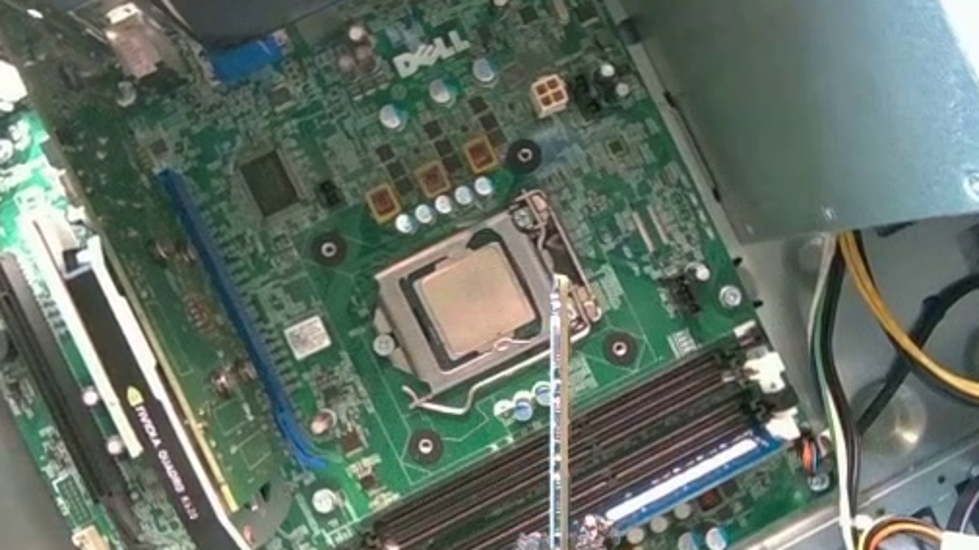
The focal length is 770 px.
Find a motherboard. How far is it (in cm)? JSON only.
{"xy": [254, 272], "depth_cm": 26.3}
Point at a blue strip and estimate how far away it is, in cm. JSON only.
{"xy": [173, 184], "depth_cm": 25.3}
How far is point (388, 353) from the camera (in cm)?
26.1
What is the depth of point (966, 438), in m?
0.286
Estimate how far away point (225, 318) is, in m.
0.247
